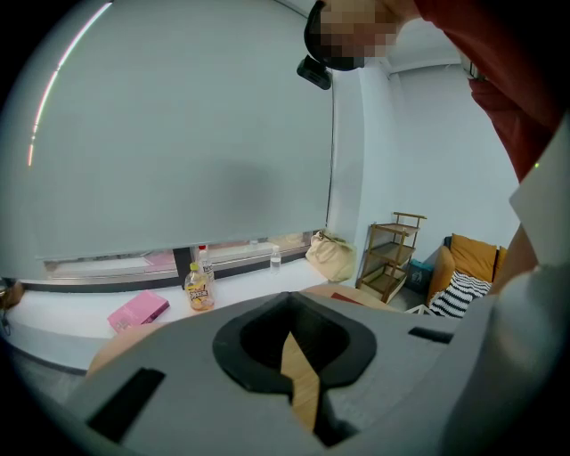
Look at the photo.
(1) Would you say the spot at (272, 215) is behind the spot at (299, 214), depth-wise, from the camera's view? True or false?
Solution: false
(2) Would you say the spot at (186, 163) is behind the spot at (286, 271), depth-wise, from the camera's view? True or false?
Solution: false
(3) Would you say the spot at (181, 296) is behind the spot at (201, 301), depth-wise, from the camera's view? True or false?
Solution: true
(4) Is the spot at (401, 301) more distant from the camera than 0.63 m? True or false?
Solution: true
